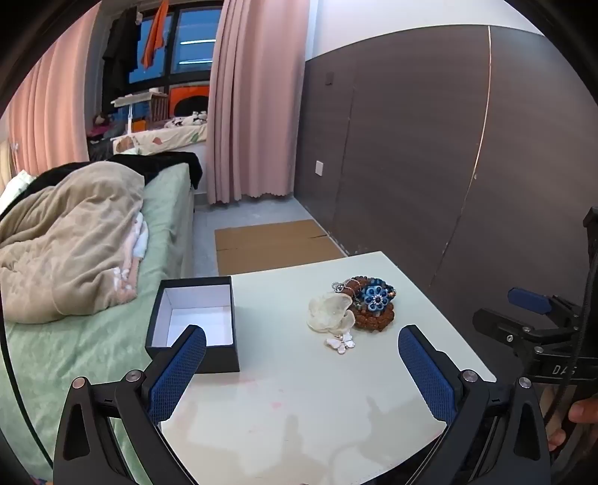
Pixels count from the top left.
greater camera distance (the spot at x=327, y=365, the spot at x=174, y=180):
The spot at x=174, y=180.
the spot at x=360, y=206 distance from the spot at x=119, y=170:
104.3cm.
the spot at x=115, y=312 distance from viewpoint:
28.4cm.
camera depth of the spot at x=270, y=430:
19.3cm.
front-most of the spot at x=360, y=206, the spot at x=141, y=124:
The spot at x=360, y=206.
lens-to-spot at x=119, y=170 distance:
52.2cm.
